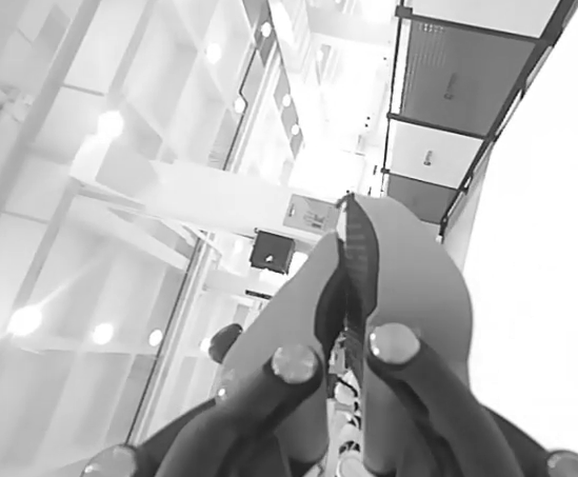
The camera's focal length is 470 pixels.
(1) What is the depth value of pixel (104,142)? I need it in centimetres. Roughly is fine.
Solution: 370 centimetres.
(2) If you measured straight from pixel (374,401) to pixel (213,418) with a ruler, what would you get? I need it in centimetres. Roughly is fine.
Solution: 3 centimetres.
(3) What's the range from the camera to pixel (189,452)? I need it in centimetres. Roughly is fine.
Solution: 8 centimetres.
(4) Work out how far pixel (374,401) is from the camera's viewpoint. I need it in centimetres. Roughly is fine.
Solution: 9 centimetres.
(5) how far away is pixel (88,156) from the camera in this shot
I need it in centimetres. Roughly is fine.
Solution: 366 centimetres.
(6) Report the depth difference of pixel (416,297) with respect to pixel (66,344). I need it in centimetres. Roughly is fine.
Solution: -422 centimetres.
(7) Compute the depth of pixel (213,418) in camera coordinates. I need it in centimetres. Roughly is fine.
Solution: 8 centimetres.
